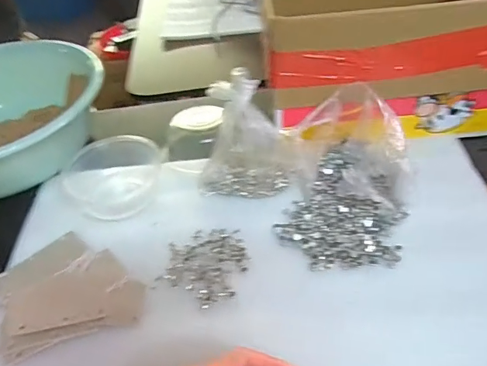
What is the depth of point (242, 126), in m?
0.466
